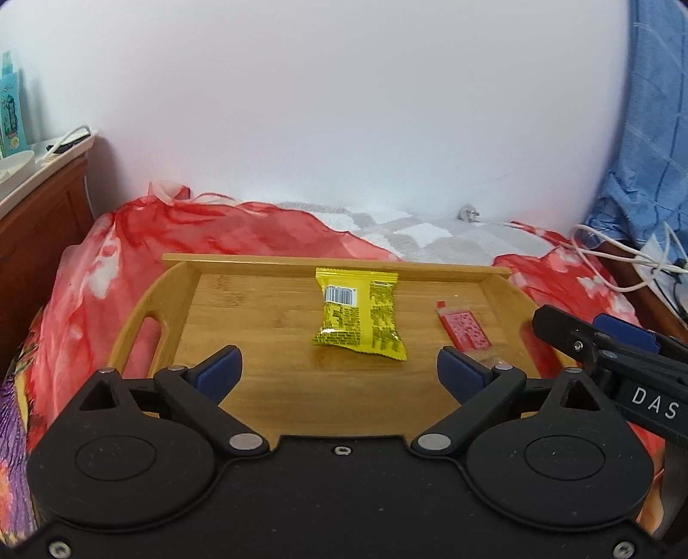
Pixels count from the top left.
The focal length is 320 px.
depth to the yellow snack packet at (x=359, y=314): 0.260 metres
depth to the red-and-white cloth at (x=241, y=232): 0.381 metres
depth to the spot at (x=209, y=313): 0.265 metres
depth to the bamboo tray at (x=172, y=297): 0.255 metres
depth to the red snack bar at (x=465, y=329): 0.272 metres
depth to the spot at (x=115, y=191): 0.460 metres
